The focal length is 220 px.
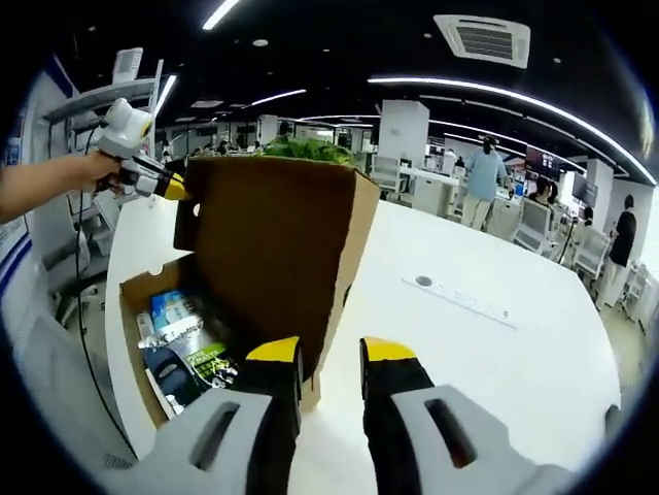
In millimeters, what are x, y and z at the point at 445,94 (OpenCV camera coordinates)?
(2624, -3413, 3581)

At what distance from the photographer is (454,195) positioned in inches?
112.25

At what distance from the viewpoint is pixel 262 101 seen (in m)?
5.068

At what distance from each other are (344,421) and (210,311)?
0.728 feet

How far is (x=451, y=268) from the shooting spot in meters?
0.504

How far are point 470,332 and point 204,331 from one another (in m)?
0.414

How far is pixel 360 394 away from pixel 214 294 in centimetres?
24.7

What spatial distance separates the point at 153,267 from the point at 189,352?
0.375 metres

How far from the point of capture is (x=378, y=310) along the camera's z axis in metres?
0.364

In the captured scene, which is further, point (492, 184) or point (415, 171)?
point (415, 171)

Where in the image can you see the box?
(139, 340)

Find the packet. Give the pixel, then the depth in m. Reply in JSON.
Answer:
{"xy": [201, 361], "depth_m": 0.173}

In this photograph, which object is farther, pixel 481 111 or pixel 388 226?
pixel 481 111

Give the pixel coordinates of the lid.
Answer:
(273, 253)

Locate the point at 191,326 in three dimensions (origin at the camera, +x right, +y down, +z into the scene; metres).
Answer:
(-0.176, 0.105, 0.219)

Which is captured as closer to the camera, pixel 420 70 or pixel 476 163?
pixel 476 163

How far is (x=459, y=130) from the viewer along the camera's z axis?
4890mm

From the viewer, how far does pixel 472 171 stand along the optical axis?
207.5 cm

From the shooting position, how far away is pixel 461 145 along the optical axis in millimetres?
5121

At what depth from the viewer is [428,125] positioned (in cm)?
523.8
